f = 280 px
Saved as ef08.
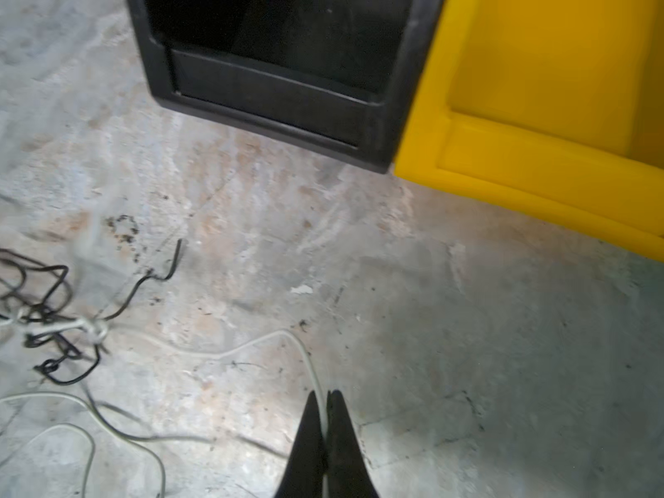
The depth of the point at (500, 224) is 14.6 cm.
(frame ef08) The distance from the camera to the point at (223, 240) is 15.2 cm.
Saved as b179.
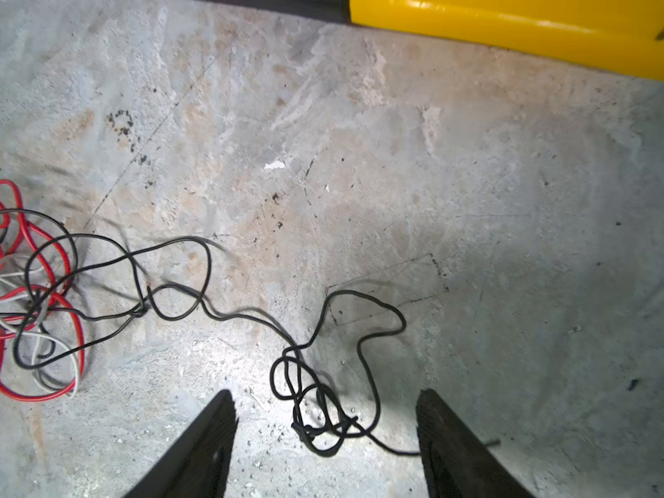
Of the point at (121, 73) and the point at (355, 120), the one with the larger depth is the point at (121, 73).
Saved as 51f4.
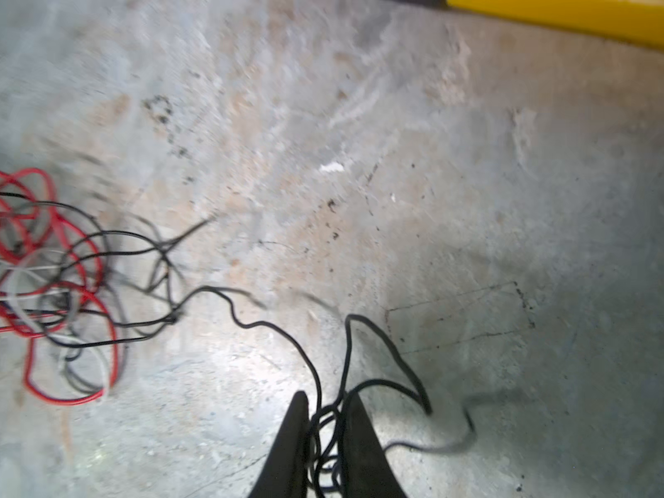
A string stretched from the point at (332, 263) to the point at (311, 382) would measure 5.3 cm.
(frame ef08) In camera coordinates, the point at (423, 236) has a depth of 14.7 cm.
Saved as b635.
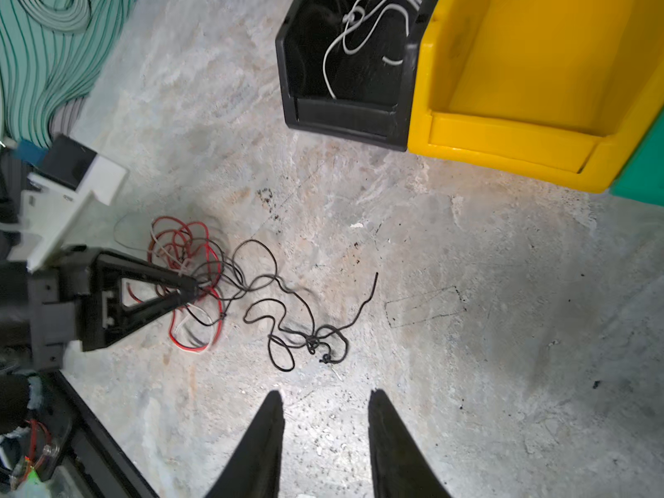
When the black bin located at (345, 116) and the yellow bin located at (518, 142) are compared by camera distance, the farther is the black bin.
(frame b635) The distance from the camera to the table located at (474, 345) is 19.6 cm.
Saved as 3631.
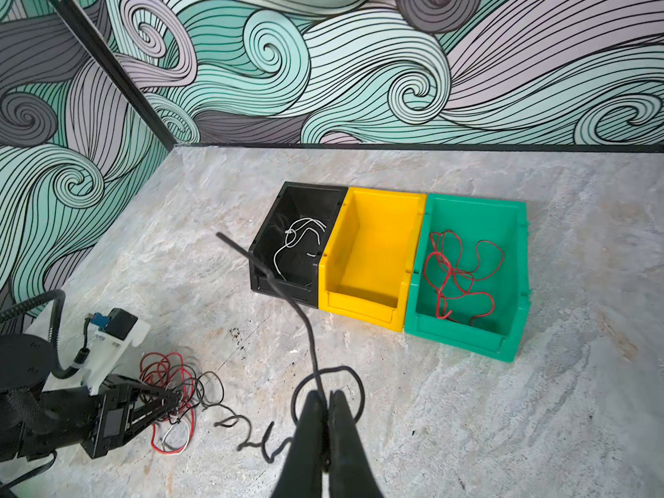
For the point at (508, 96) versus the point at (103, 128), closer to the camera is the point at (508, 96).
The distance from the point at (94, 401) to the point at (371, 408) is 31.8 cm.
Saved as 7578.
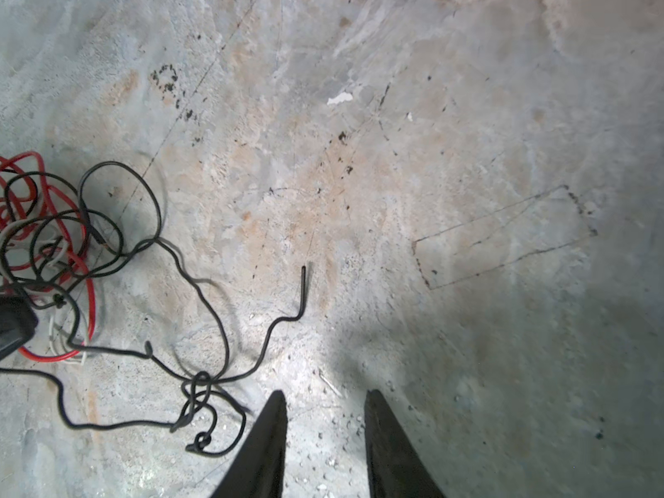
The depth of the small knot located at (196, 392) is 14.0 cm.
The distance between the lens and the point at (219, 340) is 13.7 cm.
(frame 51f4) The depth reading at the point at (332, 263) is 13.2 cm.
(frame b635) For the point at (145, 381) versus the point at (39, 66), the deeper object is the point at (39, 66).
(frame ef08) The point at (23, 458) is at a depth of 14.2 cm.
